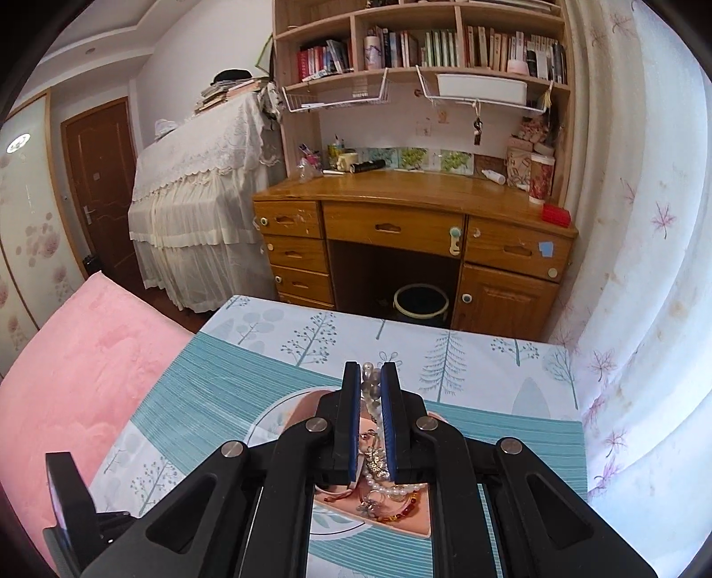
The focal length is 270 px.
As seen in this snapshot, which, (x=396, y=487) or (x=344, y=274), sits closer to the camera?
(x=396, y=487)

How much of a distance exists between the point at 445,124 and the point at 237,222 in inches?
41.31

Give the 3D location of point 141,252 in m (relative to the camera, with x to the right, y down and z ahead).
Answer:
(-1.854, -0.435, 1.633)

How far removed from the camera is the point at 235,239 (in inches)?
43.43

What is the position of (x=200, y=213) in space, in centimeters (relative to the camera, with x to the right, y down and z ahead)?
(-79.4, -43.7, 106.3)

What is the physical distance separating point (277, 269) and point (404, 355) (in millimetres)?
962

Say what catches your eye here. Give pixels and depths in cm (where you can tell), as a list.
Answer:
- box [414, 511]: 22.3 cm
- bin [421, 303]: 119.1 cm
- wooden desk [414, 222]: 81.8 cm
- pearls [370, 378]
- floral curtain [645, 267]
- lace-covered piano [200, 200]

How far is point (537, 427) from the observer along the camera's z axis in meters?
0.282

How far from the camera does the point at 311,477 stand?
6.2 centimetres

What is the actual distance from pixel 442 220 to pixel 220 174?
3.257 feet

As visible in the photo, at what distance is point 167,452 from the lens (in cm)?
27.0

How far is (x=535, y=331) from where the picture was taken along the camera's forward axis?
849mm

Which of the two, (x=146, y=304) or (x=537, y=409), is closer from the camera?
(x=537, y=409)

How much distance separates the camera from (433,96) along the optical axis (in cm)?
72.4

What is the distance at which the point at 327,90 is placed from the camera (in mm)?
1036

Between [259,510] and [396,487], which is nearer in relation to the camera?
[259,510]

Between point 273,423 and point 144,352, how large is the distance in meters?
0.609

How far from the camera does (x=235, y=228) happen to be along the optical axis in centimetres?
109.4
